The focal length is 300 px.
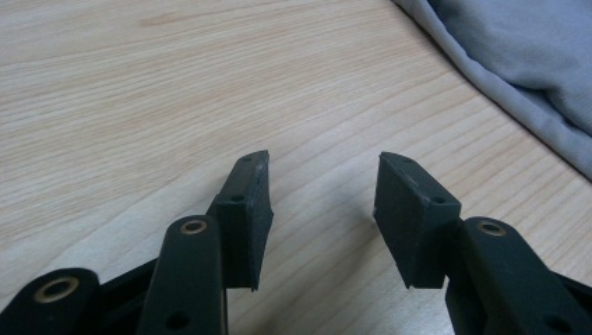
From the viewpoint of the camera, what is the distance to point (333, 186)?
118mm

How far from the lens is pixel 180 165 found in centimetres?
11.7

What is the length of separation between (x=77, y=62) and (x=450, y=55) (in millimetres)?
185

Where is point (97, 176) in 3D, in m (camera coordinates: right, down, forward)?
(-0.073, 0.003, 0.111)

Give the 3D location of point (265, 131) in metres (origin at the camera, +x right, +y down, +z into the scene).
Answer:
(-0.013, -0.015, 0.128)

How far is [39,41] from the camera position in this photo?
14.3 cm

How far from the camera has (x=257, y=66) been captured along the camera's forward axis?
14.8 cm

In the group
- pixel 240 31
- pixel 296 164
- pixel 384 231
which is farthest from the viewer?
pixel 240 31

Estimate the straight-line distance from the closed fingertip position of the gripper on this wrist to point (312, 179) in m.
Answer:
0.007

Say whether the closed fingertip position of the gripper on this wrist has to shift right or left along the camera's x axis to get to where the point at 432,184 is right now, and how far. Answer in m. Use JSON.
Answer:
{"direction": "right", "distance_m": 0.024}

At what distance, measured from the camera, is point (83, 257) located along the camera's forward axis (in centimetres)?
9.7

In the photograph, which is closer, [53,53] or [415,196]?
[415,196]

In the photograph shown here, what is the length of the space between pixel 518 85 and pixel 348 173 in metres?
0.107

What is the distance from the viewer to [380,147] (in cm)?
13.0

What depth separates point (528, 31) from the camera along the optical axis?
6.57 inches

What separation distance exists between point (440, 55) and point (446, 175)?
0.078 meters

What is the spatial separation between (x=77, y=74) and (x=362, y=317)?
15.4 centimetres

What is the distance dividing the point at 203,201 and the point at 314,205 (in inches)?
1.61

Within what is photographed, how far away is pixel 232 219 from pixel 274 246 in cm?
3.7

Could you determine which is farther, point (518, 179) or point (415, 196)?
point (518, 179)

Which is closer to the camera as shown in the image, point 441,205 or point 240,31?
point 441,205

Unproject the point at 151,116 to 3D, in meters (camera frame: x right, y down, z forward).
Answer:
(-0.061, -0.022, 0.127)

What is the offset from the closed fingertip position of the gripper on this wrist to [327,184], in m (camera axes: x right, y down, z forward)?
(0.003, -0.001, 0.005)

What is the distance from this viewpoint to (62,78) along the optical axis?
132 mm

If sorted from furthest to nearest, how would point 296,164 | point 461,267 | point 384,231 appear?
point 296,164 → point 384,231 → point 461,267

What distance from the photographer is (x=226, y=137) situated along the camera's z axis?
4.93 inches

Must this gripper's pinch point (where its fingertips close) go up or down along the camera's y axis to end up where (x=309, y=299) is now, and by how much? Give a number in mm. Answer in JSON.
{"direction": "down", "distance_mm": 35}
